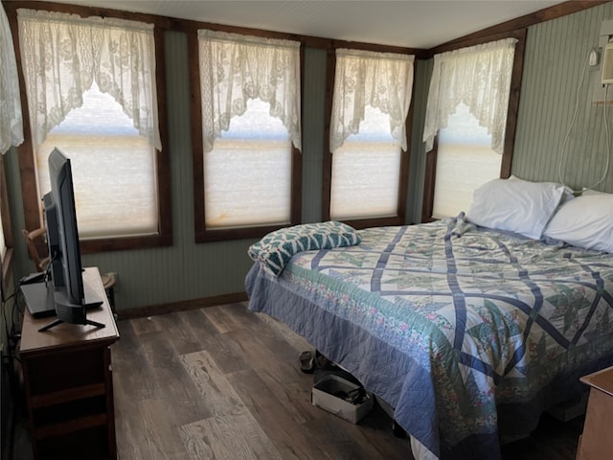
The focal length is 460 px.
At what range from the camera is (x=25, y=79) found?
2959 mm

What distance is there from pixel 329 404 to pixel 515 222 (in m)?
1.84

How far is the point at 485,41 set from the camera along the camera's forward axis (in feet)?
12.2

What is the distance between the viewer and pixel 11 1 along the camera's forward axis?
2.87m

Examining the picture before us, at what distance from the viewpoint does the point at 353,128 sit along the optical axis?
413 cm

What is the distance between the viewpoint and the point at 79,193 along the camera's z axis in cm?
329

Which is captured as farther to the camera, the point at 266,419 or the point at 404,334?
the point at 266,419

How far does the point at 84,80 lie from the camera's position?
10.1ft

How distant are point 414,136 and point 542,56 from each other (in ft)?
4.66

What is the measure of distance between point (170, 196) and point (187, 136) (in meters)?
0.49

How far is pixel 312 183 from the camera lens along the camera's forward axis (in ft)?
13.6

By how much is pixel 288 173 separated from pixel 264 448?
8.03 ft

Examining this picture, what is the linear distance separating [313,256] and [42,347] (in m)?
1.43

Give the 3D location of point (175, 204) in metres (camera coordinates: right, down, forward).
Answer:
(-1.04, -0.20, 3.62)

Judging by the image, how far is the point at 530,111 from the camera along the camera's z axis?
3486mm

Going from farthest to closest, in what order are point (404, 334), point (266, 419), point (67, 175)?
1. point (266, 419)
2. point (404, 334)
3. point (67, 175)

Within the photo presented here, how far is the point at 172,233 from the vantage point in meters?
3.64

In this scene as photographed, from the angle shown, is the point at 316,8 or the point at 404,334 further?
the point at 316,8

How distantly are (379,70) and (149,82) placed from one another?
6.67ft

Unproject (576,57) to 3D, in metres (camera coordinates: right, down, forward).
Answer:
(1.85, -1.18, 3.13)

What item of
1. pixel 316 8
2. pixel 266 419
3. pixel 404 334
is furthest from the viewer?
pixel 316 8

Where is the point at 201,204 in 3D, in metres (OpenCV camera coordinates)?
(-0.85, -0.21, 3.70)
